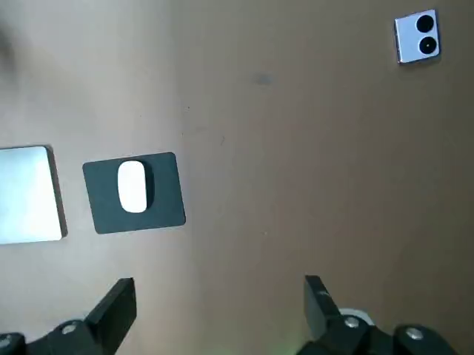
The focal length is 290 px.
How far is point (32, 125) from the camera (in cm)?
61.2
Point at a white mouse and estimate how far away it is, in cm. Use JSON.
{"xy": [132, 183], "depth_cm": 60.4}
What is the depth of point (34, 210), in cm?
63.8
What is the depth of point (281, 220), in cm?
62.5
